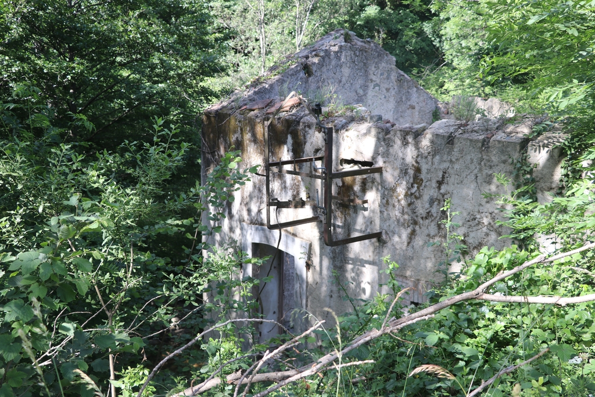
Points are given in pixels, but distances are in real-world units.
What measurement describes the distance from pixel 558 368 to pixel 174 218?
2906 millimetres

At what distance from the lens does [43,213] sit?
133 inches

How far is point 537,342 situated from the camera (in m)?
2.20

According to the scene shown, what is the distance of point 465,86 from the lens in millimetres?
13336

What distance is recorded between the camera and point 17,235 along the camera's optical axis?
3.16 m

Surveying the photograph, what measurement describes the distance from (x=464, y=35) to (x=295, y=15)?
585 centimetres

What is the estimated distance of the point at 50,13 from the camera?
22.0 ft

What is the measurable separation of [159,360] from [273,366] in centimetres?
162

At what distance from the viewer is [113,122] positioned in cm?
793

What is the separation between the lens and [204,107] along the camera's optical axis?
8742 mm

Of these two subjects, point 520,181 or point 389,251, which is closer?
point 520,181

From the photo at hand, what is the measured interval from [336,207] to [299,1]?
1326 centimetres

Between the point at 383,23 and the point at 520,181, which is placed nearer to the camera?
the point at 520,181

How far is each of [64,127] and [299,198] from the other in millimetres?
4628

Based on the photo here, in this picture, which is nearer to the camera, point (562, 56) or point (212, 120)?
point (562, 56)

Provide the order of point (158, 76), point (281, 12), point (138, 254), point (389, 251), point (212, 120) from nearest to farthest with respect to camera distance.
point (138, 254)
point (389, 251)
point (212, 120)
point (158, 76)
point (281, 12)

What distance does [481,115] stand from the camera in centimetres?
436

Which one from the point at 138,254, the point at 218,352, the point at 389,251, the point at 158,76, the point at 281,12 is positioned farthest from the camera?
the point at 281,12

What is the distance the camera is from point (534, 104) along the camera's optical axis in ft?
15.5

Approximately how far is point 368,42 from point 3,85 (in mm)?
5448

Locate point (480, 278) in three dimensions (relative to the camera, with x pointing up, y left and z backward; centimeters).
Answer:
(-47, -108, -264)

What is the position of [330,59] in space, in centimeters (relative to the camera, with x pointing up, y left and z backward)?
(209, -50, -670)

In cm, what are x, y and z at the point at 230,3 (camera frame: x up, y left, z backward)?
(732, 252, -1666)
